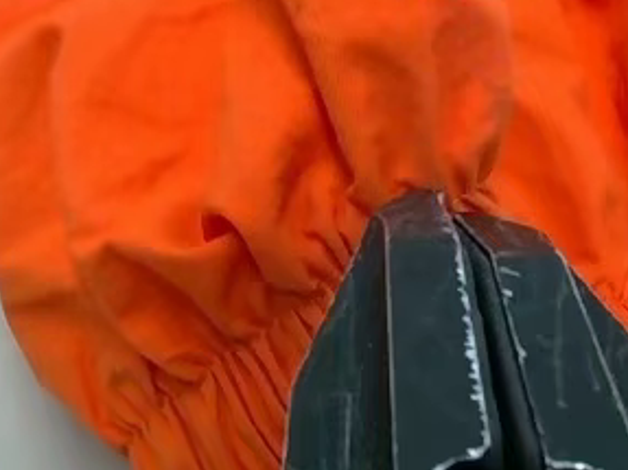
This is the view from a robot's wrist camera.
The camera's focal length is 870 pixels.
<question>What's the depth to the spot at pixel x=136, y=379 (m)?</question>
<answer>0.121 m</answer>
<question>the spot at pixel x=68, y=457 further than 0.25 m from cam
(yes/no)</question>
<answer>No</answer>
<question>Which is the closer of the two, the spot at pixel x=585, y=372 or the spot at pixel x=25, y=75?</question>
<answer>The spot at pixel x=585, y=372</answer>
<question>From the camera, how far is the spot at pixel x=353, y=278 (m)?</question>
<answer>0.078 m</answer>
<question>Of the spot at pixel x=5, y=5 and the spot at pixel x=44, y=182, which sits deeper in the scene?</question>
<answer>The spot at pixel x=5, y=5</answer>
<question>how far between the spot at pixel x=5, y=5 and the spot at pixel x=68, y=457
[m]</question>
<answer>0.084 m</answer>
<question>Report the point-to-point distance between the spot at pixel x=44, y=182 and the spot at pixel x=353, y=278. [m]</question>
<answer>0.071 m</answer>
